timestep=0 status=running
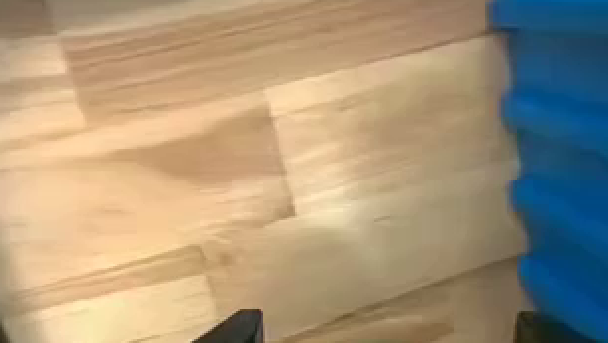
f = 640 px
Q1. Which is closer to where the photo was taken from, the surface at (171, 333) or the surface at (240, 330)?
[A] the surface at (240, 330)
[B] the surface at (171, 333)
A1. [A] the surface at (240, 330)

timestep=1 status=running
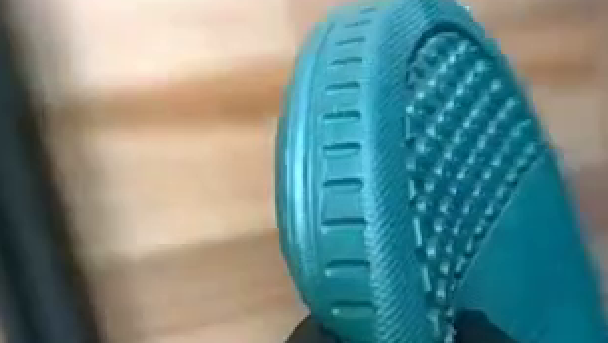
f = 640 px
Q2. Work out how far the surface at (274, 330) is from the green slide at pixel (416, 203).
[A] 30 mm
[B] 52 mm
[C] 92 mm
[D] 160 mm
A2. [C] 92 mm

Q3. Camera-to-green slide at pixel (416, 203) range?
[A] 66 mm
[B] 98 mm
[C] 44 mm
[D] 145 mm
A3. [B] 98 mm

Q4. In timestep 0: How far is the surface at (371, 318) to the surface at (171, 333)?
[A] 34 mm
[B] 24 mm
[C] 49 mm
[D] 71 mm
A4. [D] 71 mm

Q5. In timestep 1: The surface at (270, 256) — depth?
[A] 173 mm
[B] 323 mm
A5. [A] 173 mm

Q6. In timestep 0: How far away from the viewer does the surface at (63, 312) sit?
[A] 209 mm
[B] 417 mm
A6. [A] 209 mm

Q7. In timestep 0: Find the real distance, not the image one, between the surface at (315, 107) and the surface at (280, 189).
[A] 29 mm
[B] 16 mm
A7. [A] 29 mm

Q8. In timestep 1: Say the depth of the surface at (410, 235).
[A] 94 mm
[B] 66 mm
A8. [A] 94 mm

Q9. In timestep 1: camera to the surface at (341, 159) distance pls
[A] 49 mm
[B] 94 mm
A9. [B] 94 mm

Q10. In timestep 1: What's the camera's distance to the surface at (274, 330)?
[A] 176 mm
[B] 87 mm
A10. [A] 176 mm

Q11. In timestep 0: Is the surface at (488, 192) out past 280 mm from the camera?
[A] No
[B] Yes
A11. [A] No

